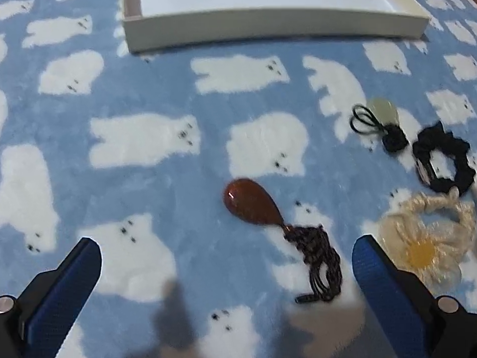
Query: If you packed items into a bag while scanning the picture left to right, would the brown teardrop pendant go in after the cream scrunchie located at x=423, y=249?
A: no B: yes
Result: A
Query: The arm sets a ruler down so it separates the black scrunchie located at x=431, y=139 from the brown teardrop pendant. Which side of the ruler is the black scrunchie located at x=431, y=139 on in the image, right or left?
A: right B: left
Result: A
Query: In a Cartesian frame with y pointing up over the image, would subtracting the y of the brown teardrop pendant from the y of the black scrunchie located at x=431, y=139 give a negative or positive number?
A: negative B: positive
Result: B
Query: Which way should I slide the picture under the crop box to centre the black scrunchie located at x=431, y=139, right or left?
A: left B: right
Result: A
